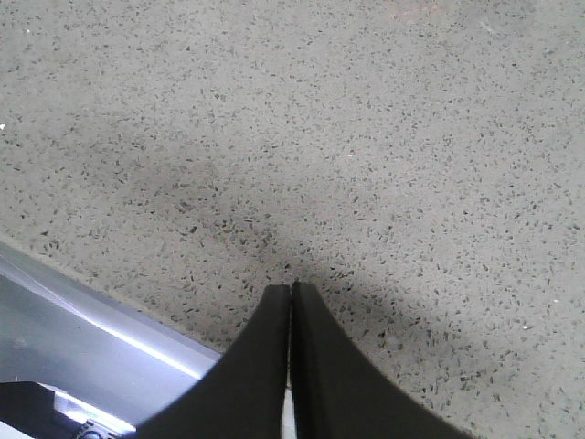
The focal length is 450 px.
Question: Give the depth of point (328,18) relative to the camera. No need to be exact.
Answer: 28 centimetres

Question: What's the range from the camera to point (191,197)? No need to be exact.
Answer: 22 centimetres

Question: How far away from the viewer does point (570,30) sit? No need to be exact.
Answer: 29 centimetres

Question: Say whether point (270,108) is located less than 50 centimetres from the camera that shot this. True or false?
Answer: true

